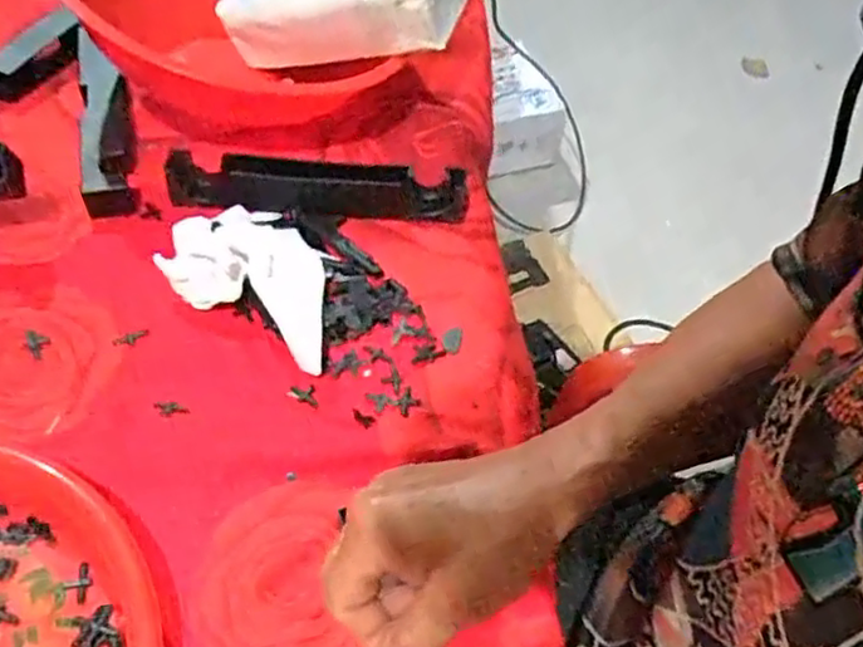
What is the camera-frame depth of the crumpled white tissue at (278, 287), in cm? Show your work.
Edge pixels: (152, 256), (322, 354)
True span parallel to the image plane ≈ 11.6 cm
Span in the image = √((322 - 152)² + (354 - 256)²) = 196 px
Focal length ≈ 780 px
Depth = focal length × true span / span in the image = 780 × 11.6 / 196 = 46.2 cm
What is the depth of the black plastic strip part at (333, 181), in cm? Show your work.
Edge pixels: (166, 177), (467, 198)
True span parallel to the image plane ≈ 19.7 cm
Span in the image = √((467 - 166)² + (198 - 177)²) = 302 px
Depth = focal length × true span / span in the image = 780 × 19.7 / 302 = 50.9 cm
